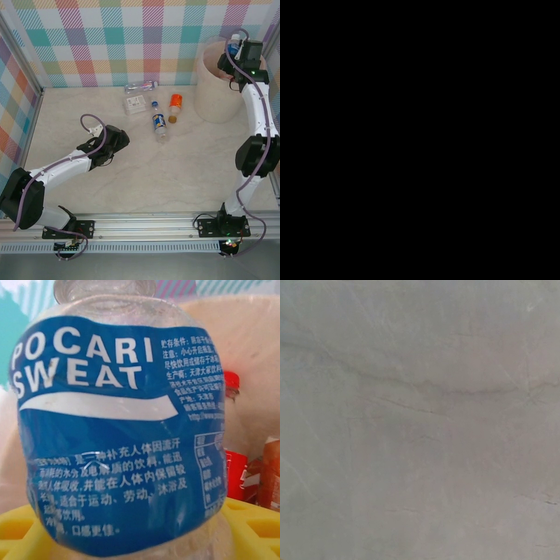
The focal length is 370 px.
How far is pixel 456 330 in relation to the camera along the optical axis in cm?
22.9

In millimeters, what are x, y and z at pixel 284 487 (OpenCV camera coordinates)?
(-64, 32, 180)

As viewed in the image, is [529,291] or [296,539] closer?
[296,539]

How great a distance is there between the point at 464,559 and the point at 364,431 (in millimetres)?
88

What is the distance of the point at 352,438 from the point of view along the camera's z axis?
19.4 centimetres

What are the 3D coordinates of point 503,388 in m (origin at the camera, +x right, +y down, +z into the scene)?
(0.053, -0.020, 0.229)

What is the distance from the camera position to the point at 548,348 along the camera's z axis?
24.8cm

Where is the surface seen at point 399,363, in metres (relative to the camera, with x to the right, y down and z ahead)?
(-0.011, -0.032, 0.212)

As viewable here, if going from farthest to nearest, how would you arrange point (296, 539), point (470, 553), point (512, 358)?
point (512, 358) → point (470, 553) → point (296, 539)

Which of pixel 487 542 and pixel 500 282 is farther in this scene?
pixel 500 282

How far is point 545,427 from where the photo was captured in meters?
0.23

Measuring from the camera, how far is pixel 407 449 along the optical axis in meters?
0.20

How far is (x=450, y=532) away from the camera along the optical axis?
19.7 centimetres

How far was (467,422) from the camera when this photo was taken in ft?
0.71

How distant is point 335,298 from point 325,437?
0.08 metres

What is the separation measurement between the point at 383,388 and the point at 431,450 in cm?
4.3

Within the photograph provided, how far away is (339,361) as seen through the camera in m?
0.20

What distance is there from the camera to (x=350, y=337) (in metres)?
0.21

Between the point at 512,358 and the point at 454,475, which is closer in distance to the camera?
the point at 454,475

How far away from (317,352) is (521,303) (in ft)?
0.46

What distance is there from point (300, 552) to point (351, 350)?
0.348ft

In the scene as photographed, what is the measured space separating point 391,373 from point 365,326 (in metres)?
0.03

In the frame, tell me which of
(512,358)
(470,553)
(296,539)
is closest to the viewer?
(296,539)
